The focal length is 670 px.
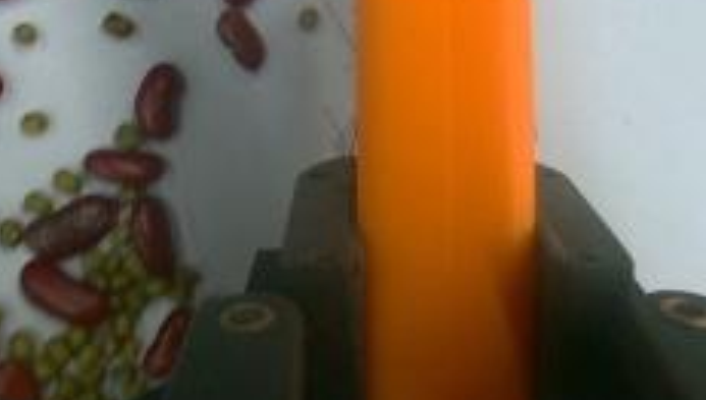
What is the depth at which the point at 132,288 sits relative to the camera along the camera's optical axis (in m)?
0.133

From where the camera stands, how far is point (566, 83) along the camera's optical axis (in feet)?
0.626

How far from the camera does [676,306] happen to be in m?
0.064

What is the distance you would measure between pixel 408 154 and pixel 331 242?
12mm

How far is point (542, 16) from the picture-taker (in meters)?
0.187

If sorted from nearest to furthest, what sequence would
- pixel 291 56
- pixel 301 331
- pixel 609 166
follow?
1. pixel 301 331
2. pixel 291 56
3. pixel 609 166

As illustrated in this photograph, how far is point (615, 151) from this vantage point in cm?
19.8

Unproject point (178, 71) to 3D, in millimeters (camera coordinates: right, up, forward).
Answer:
(-36, 27, 142)

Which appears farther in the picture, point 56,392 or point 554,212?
point 56,392

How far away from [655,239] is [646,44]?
6.2 centimetres

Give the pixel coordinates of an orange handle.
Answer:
(444, 41)

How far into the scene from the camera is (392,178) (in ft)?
0.222

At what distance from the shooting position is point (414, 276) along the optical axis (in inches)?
2.63

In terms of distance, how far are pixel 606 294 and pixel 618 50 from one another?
15.8cm

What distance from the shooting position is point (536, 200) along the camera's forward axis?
3.06 inches

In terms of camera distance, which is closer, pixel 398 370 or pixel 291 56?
pixel 398 370

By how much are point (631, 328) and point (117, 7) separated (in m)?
0.117

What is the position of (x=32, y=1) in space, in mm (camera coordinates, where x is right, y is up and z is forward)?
(-61, 38, 130)
